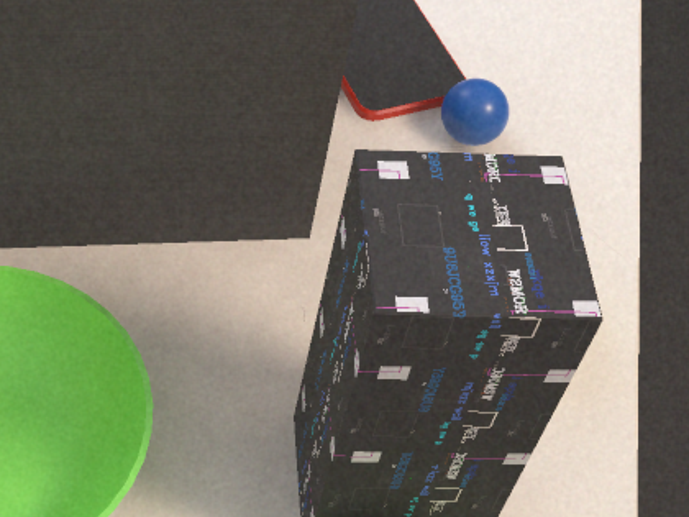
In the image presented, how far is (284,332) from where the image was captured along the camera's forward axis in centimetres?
65.5

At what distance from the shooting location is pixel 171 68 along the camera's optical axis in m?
0.579

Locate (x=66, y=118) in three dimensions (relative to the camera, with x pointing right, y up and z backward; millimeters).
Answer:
(-129, 65, -593)

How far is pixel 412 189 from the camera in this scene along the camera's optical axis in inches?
18.43

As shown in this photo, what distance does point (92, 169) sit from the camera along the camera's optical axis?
62.4 cm

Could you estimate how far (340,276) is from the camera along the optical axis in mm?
502

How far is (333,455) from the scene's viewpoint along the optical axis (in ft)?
1.664

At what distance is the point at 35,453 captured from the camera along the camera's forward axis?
0.588 metres

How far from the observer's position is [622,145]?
772 millimetres

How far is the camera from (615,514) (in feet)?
2.038
